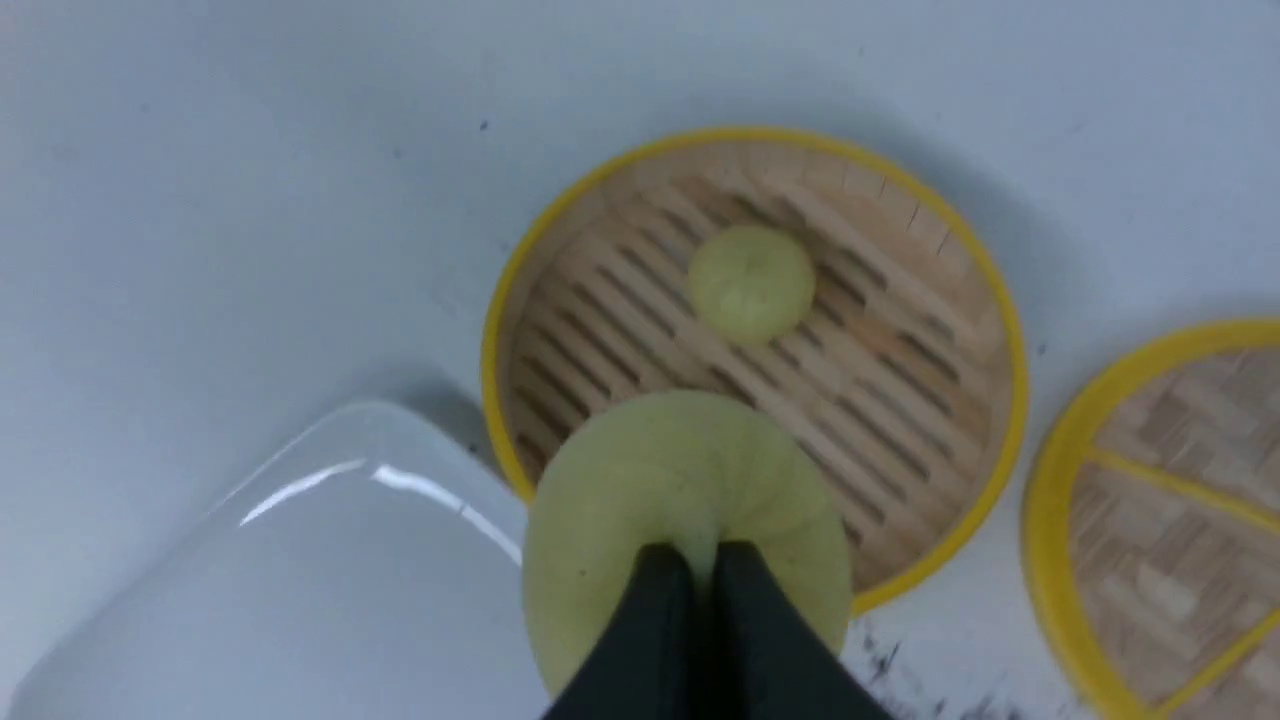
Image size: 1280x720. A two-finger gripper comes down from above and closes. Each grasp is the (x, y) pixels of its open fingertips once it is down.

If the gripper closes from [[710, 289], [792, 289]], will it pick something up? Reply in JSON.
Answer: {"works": false, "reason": "too_narrow"}

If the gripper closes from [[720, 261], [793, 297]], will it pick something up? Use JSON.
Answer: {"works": false, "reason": "too_narrow"}

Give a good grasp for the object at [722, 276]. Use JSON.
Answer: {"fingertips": [[666, 284], [837, 295]]}

